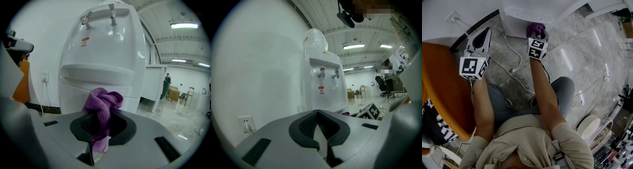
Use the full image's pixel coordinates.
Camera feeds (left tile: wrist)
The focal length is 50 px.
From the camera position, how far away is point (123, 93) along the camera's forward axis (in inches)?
4.23

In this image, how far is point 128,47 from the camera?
11.8 cm

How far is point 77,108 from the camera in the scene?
0.477 ft

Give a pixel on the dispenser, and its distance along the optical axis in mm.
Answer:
(98, 49), 144 mm

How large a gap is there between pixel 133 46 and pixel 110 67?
0.10m

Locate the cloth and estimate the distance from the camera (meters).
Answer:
(102, 102), 0.087 meters

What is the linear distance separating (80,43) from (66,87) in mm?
185

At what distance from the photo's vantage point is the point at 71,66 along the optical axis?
0.314 feet

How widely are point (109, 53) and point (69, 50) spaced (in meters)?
0.17

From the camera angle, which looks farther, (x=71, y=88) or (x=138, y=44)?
(x=71, y=88)

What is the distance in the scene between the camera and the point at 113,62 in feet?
0.45

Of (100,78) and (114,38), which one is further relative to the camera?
(114,38)

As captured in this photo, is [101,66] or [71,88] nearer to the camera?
[101,66]

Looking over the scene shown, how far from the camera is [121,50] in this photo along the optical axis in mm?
127

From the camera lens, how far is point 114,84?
4.16 inches

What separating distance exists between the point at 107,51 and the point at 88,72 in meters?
0.10

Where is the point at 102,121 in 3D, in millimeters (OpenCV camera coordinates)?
(-5, 67, 75)

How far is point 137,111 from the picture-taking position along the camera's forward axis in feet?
2.27

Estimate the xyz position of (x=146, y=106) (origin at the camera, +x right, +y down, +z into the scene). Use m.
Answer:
(0.872, 0.481, 0.822)
